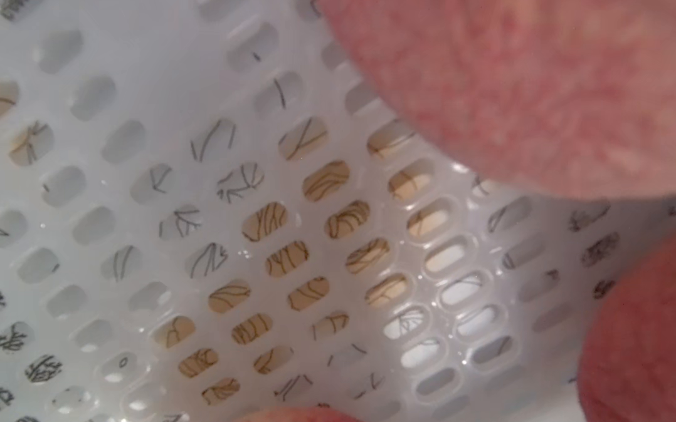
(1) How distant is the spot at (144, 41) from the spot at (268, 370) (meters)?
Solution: 0.074 m
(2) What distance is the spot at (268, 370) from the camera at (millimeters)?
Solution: 101 mm
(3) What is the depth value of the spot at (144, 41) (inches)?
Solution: 3.2 in
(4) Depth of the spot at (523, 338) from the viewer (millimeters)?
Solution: 110 mm
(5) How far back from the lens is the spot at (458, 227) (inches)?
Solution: 4.0 in
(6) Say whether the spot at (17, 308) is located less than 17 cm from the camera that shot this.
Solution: yes
